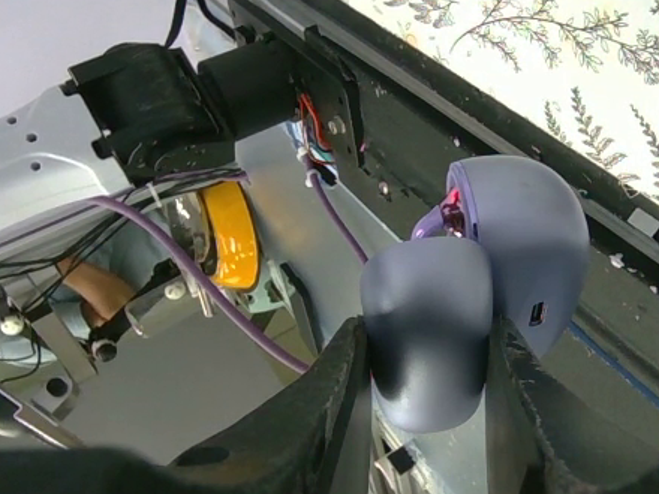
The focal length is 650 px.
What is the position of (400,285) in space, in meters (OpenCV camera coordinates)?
(0.014, 0.007, 0.121)

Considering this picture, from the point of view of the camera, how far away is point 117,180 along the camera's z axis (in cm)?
44.6

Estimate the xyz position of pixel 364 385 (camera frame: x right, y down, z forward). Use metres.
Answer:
(0.006, 0.022, 0.105)

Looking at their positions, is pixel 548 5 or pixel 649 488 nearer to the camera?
pixel 649 488

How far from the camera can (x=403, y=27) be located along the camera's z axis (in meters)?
0.339

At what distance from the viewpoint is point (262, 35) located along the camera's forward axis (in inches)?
19.43

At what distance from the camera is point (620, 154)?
0.769 ft

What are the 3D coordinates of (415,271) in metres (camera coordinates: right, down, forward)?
(0.016, 0.005, 0.120)

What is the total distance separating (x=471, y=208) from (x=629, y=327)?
0.188m

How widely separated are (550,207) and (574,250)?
0.037ft

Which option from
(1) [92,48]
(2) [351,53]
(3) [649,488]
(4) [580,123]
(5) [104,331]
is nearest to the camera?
(3) [649,488]

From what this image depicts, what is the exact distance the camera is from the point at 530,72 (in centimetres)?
26.1

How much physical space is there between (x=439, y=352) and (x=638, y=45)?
0.146 metres

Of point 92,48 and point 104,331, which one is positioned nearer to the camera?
point 92,48

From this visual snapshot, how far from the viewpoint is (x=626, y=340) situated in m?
0.284

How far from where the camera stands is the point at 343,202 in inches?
21.87

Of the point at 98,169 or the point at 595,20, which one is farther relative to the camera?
the point at 98,169

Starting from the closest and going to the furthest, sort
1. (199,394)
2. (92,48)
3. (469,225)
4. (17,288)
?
(469,225)
(92,48)
(17,288)
(199,394)

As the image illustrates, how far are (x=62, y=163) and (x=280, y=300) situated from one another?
0.684 metres

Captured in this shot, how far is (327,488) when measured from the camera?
0.076 metres

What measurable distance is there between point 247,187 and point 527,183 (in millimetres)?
778

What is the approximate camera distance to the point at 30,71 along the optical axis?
725mm

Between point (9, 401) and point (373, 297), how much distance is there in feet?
2.356
